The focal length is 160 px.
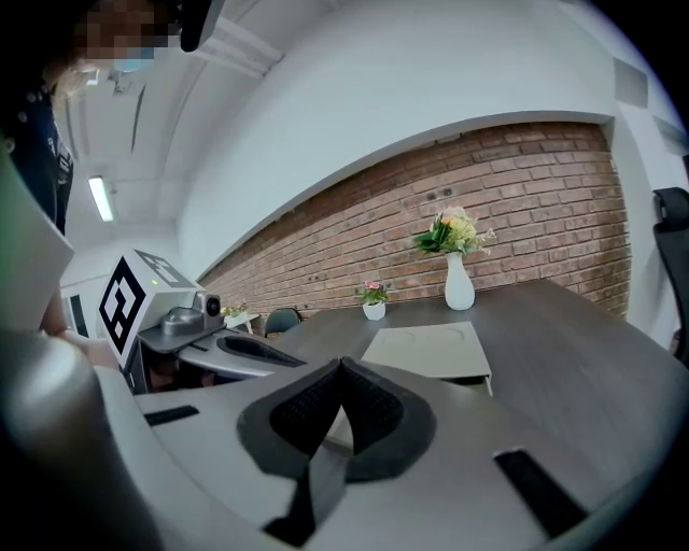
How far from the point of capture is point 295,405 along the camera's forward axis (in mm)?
62

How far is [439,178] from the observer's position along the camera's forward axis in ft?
1.899

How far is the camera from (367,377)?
0.079 m

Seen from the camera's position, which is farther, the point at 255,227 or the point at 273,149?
the point at 255,227

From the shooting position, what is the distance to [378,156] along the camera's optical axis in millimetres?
598

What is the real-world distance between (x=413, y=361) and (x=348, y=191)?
800 mm

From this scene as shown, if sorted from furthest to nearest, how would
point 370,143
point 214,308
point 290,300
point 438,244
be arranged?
point 290,300, point 370,143, point 438,244, point 214,308

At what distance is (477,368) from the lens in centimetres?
19.6

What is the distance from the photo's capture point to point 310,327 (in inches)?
30.27

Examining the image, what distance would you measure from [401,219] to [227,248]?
4.555 feet

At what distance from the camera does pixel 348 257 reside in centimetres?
86.8

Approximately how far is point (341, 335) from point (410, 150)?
2.762 feet

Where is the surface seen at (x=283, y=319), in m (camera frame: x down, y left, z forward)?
(0.321, 0.461, 1.163)

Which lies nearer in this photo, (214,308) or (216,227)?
(214,308)

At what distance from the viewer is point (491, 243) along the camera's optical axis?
21.04 inches

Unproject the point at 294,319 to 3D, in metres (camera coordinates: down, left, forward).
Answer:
(0.301, 0.355, 1.099)

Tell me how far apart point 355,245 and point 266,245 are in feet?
2.486

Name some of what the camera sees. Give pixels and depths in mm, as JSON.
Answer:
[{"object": "lid", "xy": [425, 349], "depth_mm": 299}, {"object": "small flower pot", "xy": [374, 310], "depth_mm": 637}]
